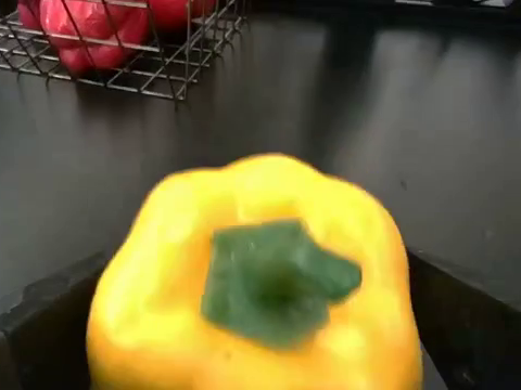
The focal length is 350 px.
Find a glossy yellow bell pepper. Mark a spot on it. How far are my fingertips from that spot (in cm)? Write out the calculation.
Where the fingertips would meet: at (262, 260), depth ≈ 11.0 cm
Glossy yellow bell pepper: at (163, 346), depth ≈ 6.5 cm
Ahead = object depth − fingertip depth = 6.5 − 11.0 = -4.5 cm
Right of the fingertips ≈ -2.2 cm
Down from the fingertips ≈ 0.8 cm
Total distance = √(ahead² + right² + down²) = √((-4.5)² + (-2.2)² + 0.8²) = 5.1 cm
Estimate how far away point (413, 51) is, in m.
0.297
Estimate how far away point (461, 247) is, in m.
0.160
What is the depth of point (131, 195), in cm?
18.6
